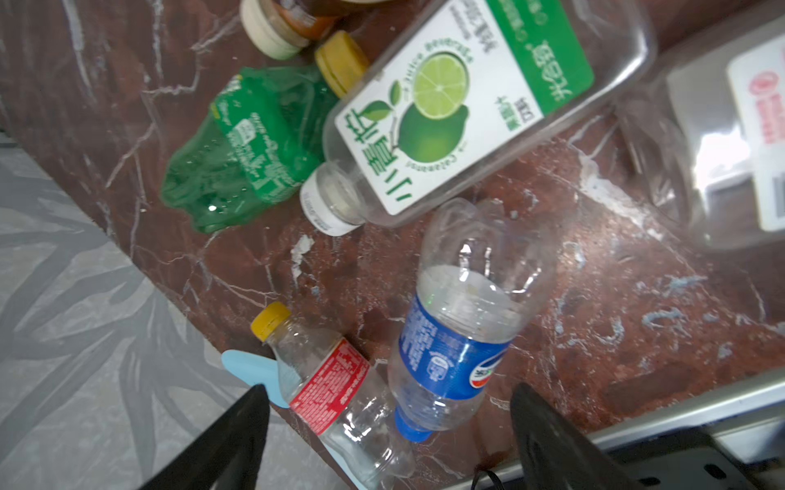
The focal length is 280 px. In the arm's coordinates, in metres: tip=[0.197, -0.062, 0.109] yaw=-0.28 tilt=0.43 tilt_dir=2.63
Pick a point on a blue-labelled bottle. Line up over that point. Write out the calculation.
Blue-labelled bottle: pixel (450, 360)
Where the gripper would land: (427, 321)
Gap right in the image ≈ 0.012 m
Gap up in the image ≈ -0.017 m
Image right, in the arm's axes = (cos(yaw), sin(yaw)) = (cos(-0.28), sin(-0.28)) = (0.961, -0.276)
Image up, in the arm's axes = (-sin(yaw), cos(yaw)) = (0.276, 0.961)
Move = gap right × image right + gap up × image up = 0.012 × (0.961, -0.276) + (-0.017) × (0.276, 0.961) = (0.007, -0.020) m
Goal = tip + move = (0.197, -0.062) + (0.007, -0.020) = (0.204, -0.082) m
Length of the move = √(0.007² + (-0.020)²) = 0.021 m
Lined up to begin with (within 0.02 m)? 0.021 ≥ 0.02, so no
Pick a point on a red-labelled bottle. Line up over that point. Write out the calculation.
Red-labelled bottle: pixel (331, 386)
Where the gripper would land: (427, 321)
Gap right in the image ≈ -0.071 m
Gap up in the image ≈ -0.080 m
Image right, in the arm's axes = (cos(yaw), sin(yaw)) = (cos(-0.28), sin(-0.28)) = (0.961, -0.276)
Image up, in the arm's axes = (-sin(yaw), cos(yaw)) = (0.276, 0.961)
Move = gap right × image right + gap up × image up = -0.071 × (0.961, -0.276) + (-0.080) × (0.276, 0.961) = (-0.090, -0.057) m
Goal = tip + move = (0.197, -0.062) + (-0.090, -0.057) = (0.107, -0.119) m
Length of the move = √((-0.090)² + (-0.057)²) = 0.107 m
Lined up to begin with (within 0.02 m)? 0.107 ≥ 0.02, so no
